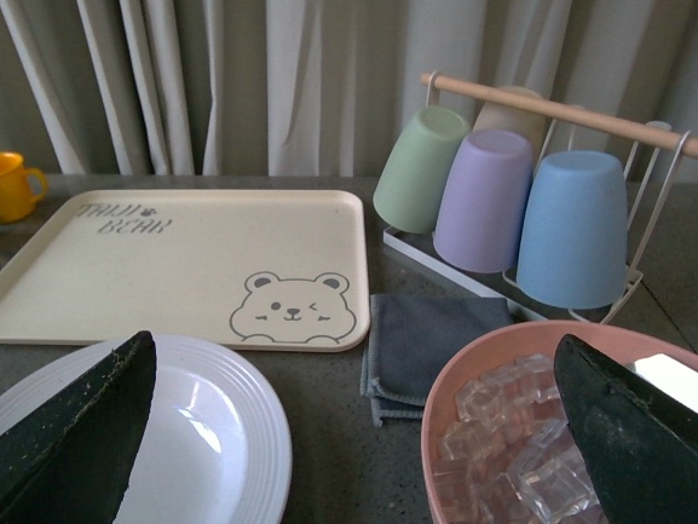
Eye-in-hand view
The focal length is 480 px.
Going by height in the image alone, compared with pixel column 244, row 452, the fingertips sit higher.
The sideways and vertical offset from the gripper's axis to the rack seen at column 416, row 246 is 9.9 cm right and 19.7 cm down.
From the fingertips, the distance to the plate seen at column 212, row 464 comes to 26.7 cm.
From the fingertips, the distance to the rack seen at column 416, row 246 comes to 43.2 cm.
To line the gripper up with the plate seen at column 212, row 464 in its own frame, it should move 7.8 cm left and 22.2 cm down.
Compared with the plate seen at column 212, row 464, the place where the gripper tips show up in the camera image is higher.
